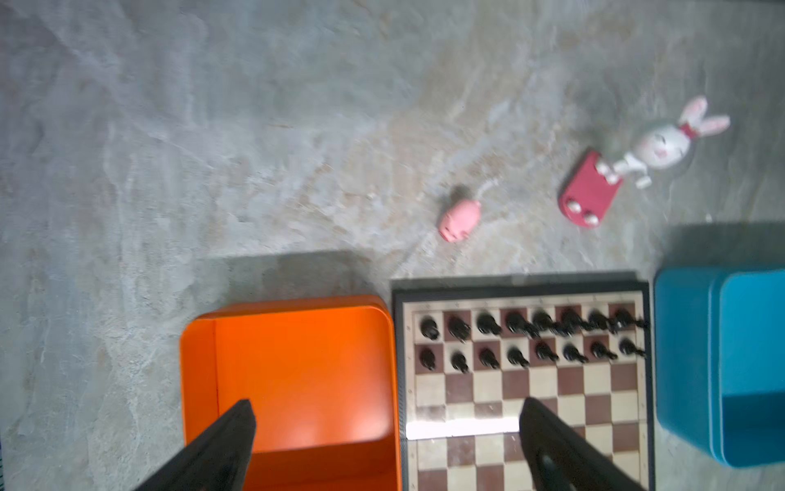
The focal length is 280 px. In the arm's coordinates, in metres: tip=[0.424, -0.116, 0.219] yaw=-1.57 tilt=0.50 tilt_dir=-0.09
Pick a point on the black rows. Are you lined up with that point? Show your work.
Black rows: at (514, 322)
Where the gripper would land: (374, 308)
Offset right in the picture ≈ 0.147 m
Offset up in the picture ≈ -0.012 m
Picture right, in the arm's axes = (cos(yaw), sin(yaw)) = (cos(-1.57), sin(-1.57)) = (0.001, -1.000)
Picture up, in the arm's axes = (-sin(yaw), cos(yaw)) = (1.000, 0.001)
Move = offset right × picture right + offset up × picture up = 0.147 × (0.001, -1.000) + (-0.012) × (1.000, 0.001) = (-0.012, -0.147) m
New position = tip + move = (0.424, -0.116) + (-0.012, -0.147) = (0.412, -0.263) m
Distance to move = √((-0.012)² + (-0.147)²) = 0.147 m
Lined up (within 0.02 m)? 0.147 ≥ 0.02, so no
